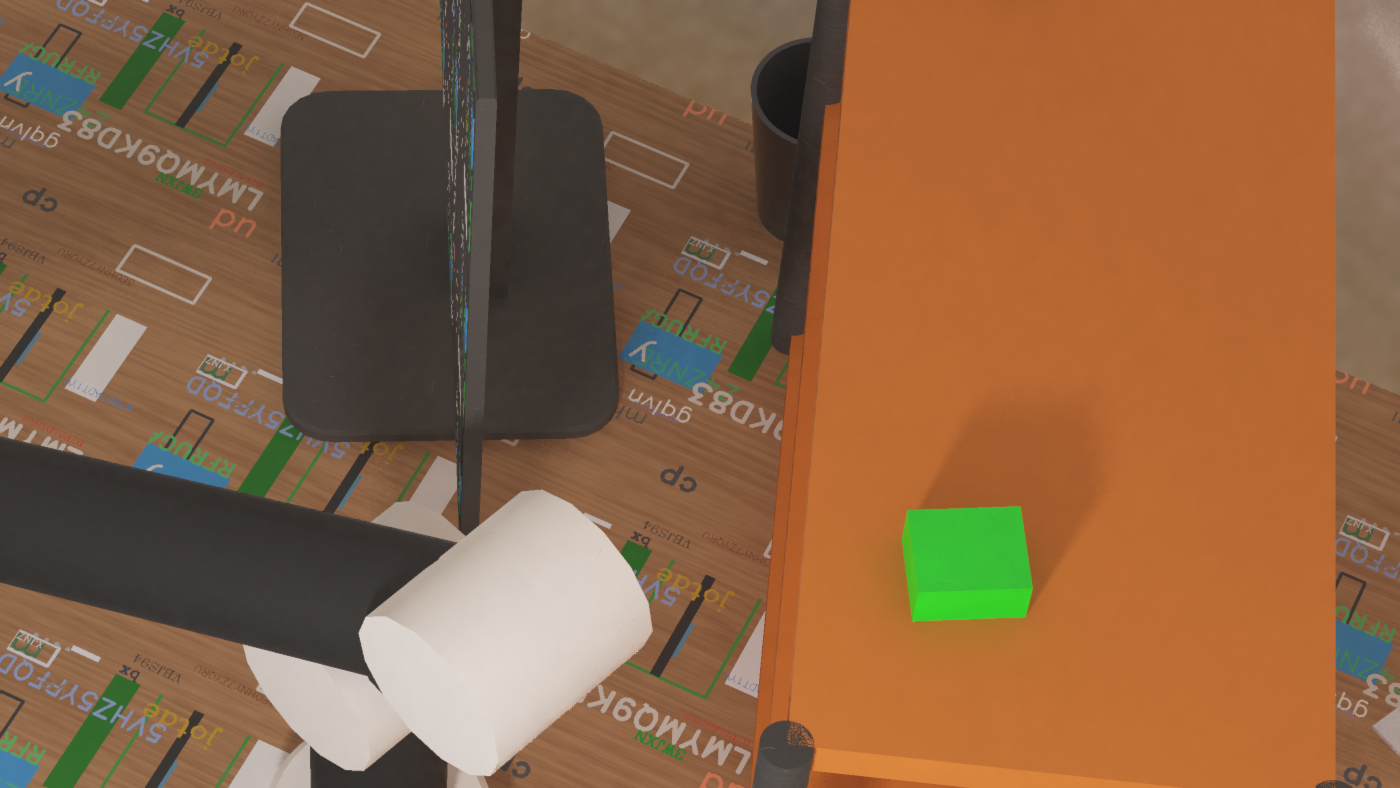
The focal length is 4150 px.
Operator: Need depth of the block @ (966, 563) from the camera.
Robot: Maybe 5.2 feet.
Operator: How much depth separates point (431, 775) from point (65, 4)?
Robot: It's 1.2 feet farther away.
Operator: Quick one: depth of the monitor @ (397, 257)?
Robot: About 7.0 feet from the camera.
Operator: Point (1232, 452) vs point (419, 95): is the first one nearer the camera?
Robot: Yes
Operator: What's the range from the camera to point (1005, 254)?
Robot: Approximately 5.5 feet.
